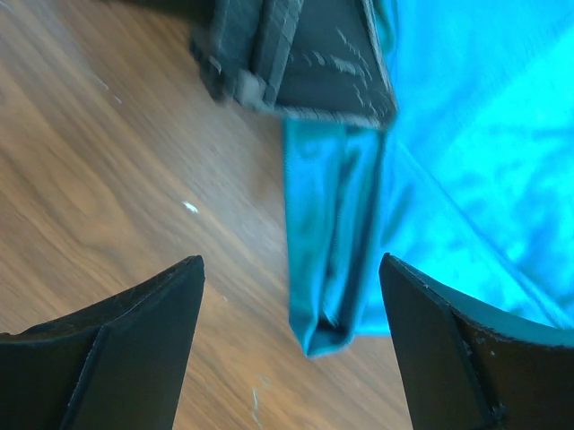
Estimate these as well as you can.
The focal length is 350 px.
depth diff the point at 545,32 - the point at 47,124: -3.3 cm
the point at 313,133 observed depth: 19.0 cm
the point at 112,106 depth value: 20.2 cm
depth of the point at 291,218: 20.8 cm
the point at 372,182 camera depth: 19.8 cm
